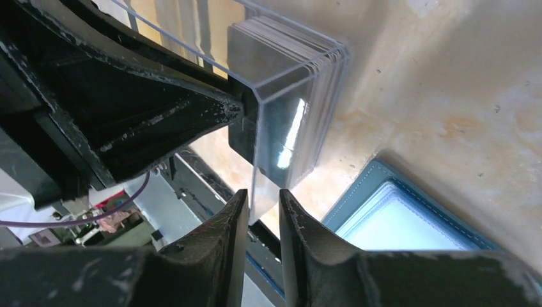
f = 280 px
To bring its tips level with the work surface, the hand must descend 2.1 inches.
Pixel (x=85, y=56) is 3.9 inches above the work surface.
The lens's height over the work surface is 4.9 inches.
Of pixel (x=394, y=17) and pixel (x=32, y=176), pixel (x=394, y=17) is lower.
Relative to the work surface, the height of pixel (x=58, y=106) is 4.4 inches.
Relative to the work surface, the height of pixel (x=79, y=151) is 4.5 inches.
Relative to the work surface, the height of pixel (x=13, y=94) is 4.8 inches.
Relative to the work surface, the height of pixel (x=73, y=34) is 3.9 inches.
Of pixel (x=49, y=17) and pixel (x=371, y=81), pixel (x=371, y=81) is lower.
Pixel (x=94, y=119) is 4.0 inches above the work surface.
